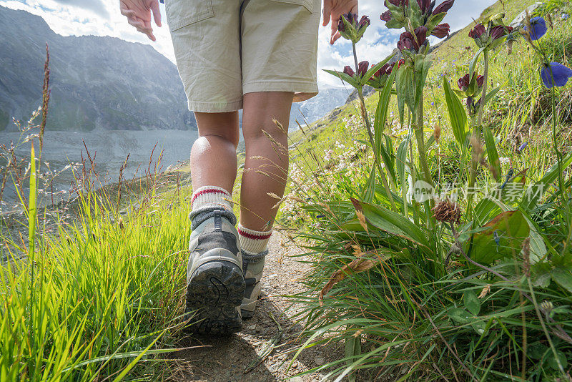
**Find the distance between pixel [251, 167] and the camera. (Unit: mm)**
About 771 mm

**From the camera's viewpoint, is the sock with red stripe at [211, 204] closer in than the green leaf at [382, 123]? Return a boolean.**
False

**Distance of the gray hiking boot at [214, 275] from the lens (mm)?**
About 634 mm

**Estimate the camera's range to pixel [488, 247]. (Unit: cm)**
About 52.8 cm

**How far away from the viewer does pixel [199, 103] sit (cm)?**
About 83.5 cm

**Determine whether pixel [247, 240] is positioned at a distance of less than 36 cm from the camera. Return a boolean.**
False

